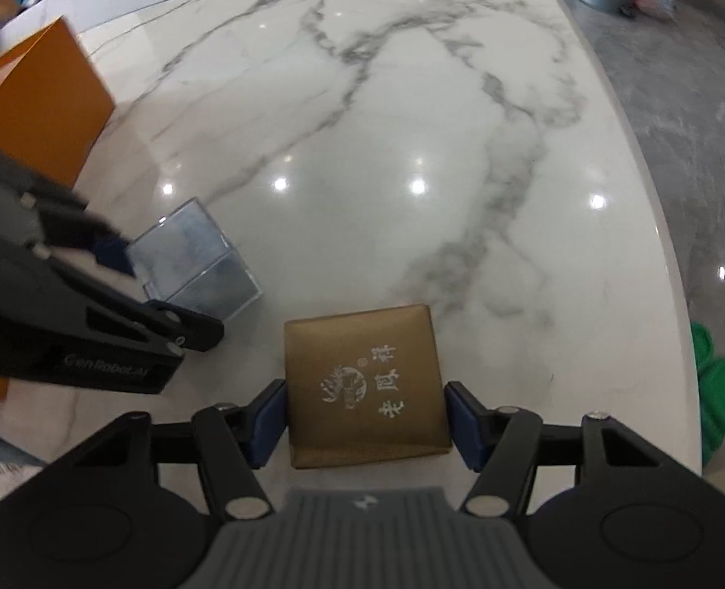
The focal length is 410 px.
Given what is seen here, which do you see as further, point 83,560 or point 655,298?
point 655,298

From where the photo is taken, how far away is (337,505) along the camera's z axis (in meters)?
0.05

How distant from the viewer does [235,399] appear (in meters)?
0.18

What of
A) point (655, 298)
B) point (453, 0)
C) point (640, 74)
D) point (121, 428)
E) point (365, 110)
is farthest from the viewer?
point (640, 74)

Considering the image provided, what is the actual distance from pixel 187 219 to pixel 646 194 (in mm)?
266

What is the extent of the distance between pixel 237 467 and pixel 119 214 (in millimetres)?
242

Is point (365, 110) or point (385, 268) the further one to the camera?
point (365, 110)

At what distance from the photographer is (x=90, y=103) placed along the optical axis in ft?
0.88

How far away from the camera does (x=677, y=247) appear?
2.003ft

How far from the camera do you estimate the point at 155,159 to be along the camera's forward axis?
0.859ft

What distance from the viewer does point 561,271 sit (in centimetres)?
19.4

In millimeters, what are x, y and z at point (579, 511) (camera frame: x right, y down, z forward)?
(33, 33, 49)

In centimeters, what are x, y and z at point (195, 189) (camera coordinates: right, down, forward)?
(-10.7, -6.7, 24.3)

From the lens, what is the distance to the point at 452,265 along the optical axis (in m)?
0.20

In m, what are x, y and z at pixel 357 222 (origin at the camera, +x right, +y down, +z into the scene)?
(-0.003, -0.039, 0.218)

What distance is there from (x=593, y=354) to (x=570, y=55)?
262 mm

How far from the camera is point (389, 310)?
0.480 ft

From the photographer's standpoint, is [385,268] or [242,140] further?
[242,140]

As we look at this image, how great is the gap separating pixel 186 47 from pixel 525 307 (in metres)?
0.39

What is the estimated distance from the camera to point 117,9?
1.30 m

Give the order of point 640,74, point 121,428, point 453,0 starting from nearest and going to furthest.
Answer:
point 121,428 → point 453,0 → point 640,74

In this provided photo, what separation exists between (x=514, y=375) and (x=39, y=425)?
27.4cm

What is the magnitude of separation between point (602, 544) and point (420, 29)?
0.37 metres
